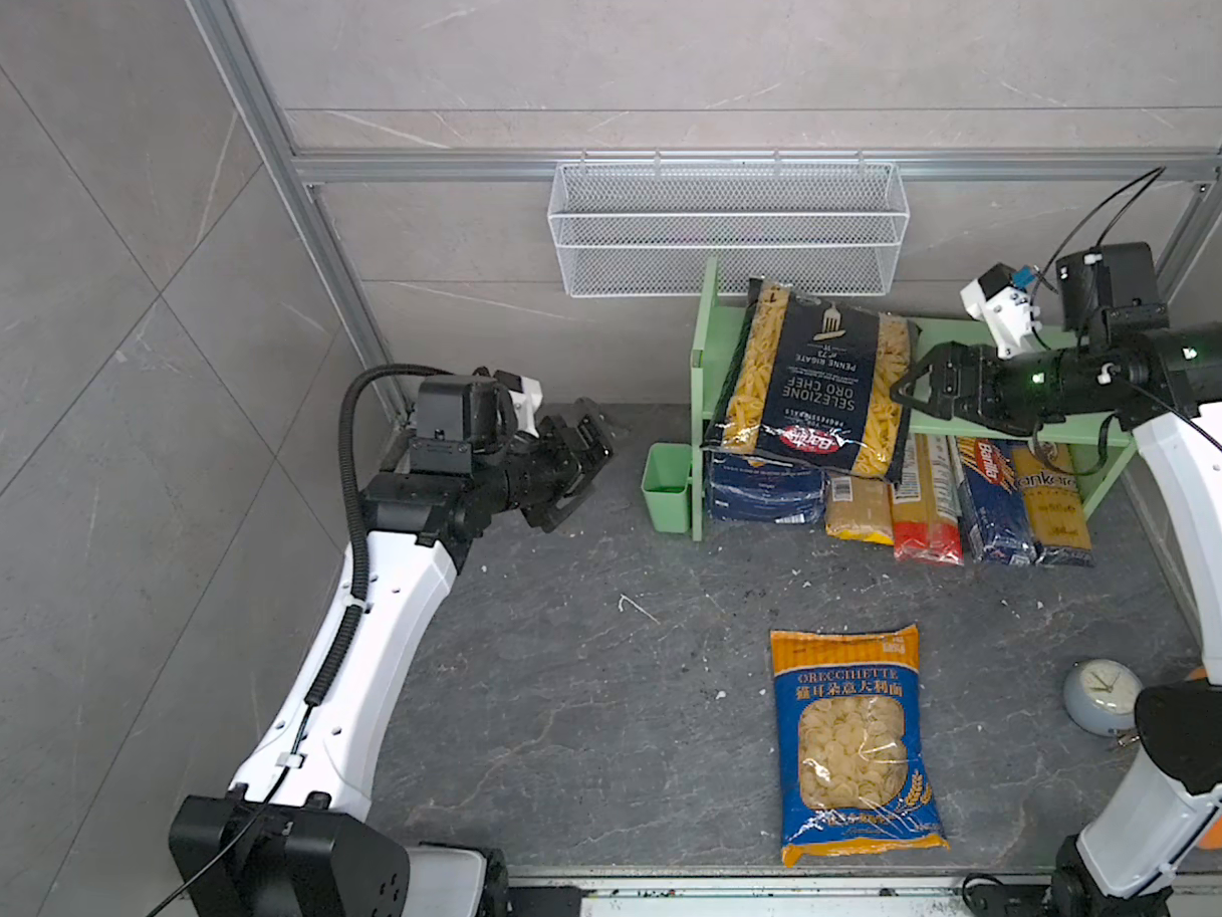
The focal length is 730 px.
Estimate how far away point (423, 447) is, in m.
0.574
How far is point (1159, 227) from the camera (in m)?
1.007
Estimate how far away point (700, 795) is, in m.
0.836
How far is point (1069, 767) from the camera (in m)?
0.857
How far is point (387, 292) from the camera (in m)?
1.108
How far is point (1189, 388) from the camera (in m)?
0.482
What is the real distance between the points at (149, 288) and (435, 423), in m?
0.405
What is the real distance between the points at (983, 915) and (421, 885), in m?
0.556
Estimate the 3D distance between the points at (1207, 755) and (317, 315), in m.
1.120
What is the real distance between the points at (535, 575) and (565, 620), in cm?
9.2
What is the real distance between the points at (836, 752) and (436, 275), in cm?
84.8
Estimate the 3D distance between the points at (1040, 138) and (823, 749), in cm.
79.3
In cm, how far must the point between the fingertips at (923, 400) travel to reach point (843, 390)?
9.0
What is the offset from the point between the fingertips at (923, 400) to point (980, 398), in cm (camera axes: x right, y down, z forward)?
1.8, 0.8, -11.0
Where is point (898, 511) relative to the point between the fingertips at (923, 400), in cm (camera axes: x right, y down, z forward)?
1.9, 12.3, 17.8
